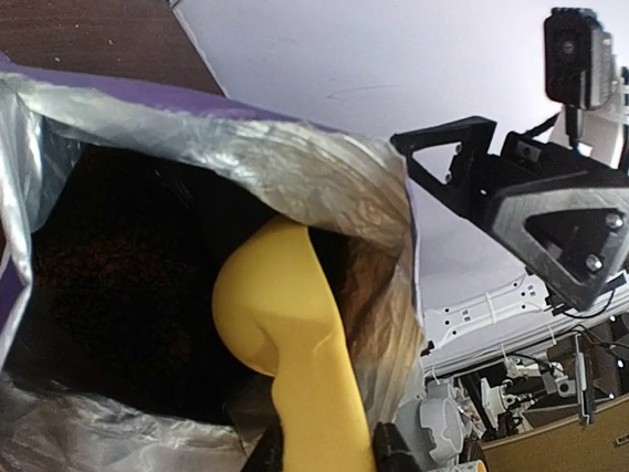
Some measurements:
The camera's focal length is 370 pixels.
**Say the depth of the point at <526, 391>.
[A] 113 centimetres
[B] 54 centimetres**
A

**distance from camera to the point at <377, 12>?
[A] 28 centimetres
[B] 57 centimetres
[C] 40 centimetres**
B

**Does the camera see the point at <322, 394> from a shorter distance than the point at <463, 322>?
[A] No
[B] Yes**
B

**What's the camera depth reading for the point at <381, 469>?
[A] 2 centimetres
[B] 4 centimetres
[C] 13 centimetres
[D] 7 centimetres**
D

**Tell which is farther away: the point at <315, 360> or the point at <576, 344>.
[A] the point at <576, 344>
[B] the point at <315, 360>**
A

